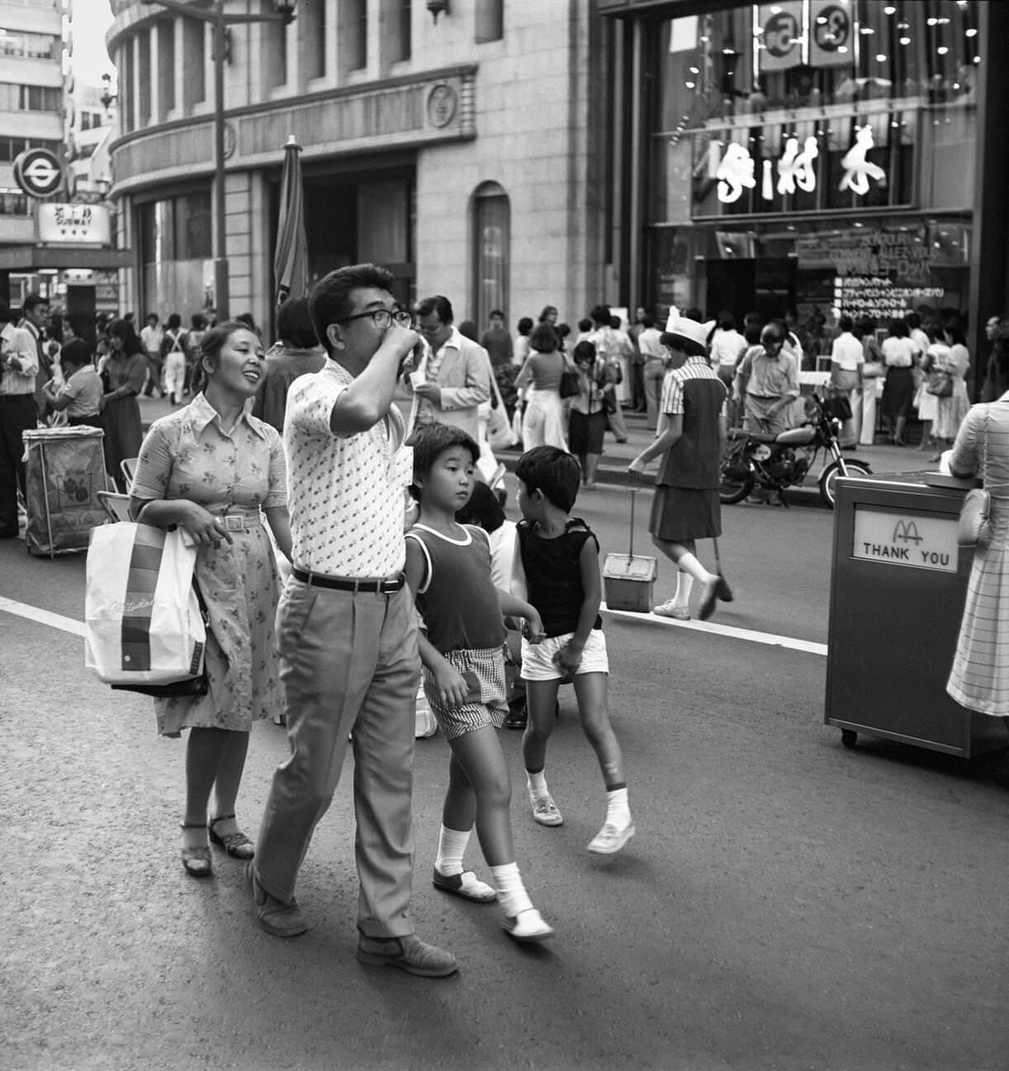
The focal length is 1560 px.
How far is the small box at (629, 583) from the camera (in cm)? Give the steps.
Edges: (628, 553), (628, 612)
Physical size ≈ 31.8 cm
Size in the image = 612 - 553 = 59 px
Depth = focal length × physical size / size in the image = 1560 × 31.8 / 59 = 840.8 cm
